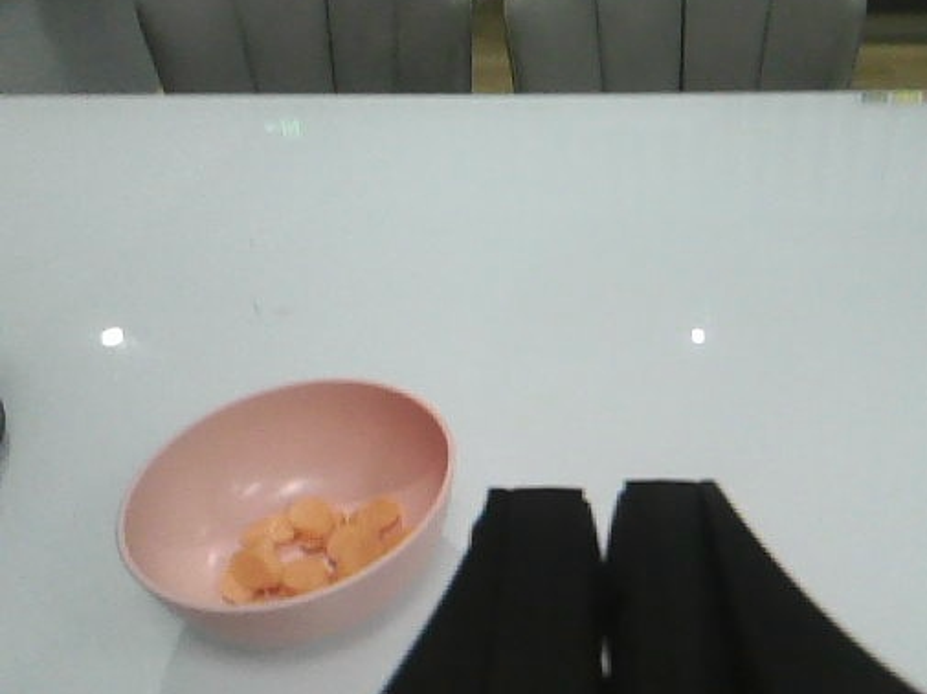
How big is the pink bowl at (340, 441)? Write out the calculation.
Physical size ≈ 13.1 cm
Edge pixels: (184, 616), (406, 394)
Size in the image = sqrt((406 - 184)^2 + (616 - 394)^2) = 314 px
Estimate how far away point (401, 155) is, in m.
0.794
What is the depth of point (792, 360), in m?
0.529
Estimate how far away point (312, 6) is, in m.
1.380
